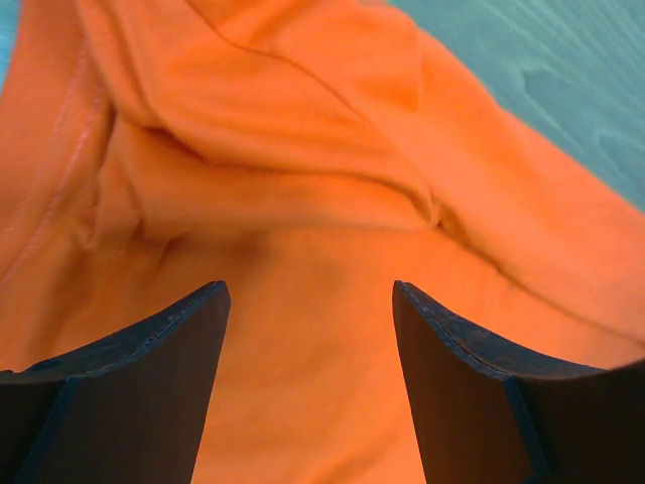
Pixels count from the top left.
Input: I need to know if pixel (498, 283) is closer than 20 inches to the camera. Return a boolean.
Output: true
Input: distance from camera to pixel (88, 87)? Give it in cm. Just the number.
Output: 13.7
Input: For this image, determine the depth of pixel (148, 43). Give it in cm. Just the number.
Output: 12.4
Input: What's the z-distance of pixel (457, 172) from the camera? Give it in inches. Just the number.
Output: 8.5
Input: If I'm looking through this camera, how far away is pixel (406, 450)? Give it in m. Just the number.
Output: 0.258
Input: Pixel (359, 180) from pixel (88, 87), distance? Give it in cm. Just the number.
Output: 11.1
